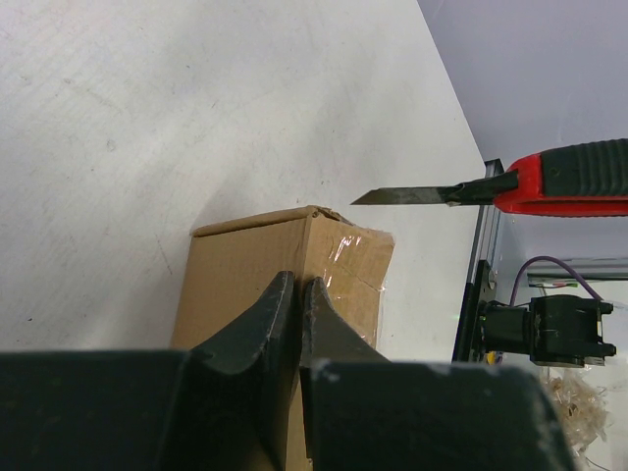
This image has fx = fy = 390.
<question>If you push the red-and-black utility knife @ 574,181 toward the centre of the photo, on which side of it are you, right or left?</question>
<answer>Right.</answer>
<question>Would an arrow drawn from the gripper pointing away from the red-and-black utility knife @ 574,181 aim to the right or left?</question>
<answer>Left.</answer>
